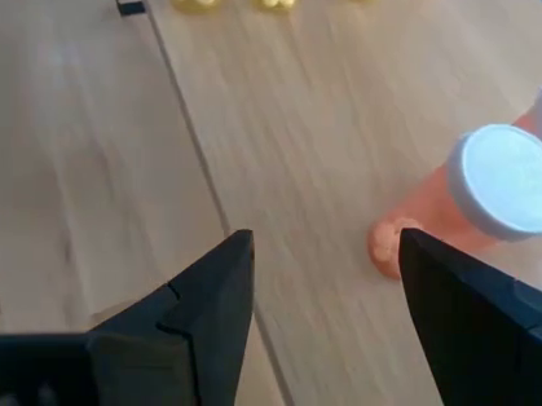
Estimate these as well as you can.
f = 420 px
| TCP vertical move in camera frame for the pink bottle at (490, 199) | Up. |
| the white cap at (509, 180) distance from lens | 4 inches. |
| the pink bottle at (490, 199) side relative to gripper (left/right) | Right. |
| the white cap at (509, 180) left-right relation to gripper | Right. |
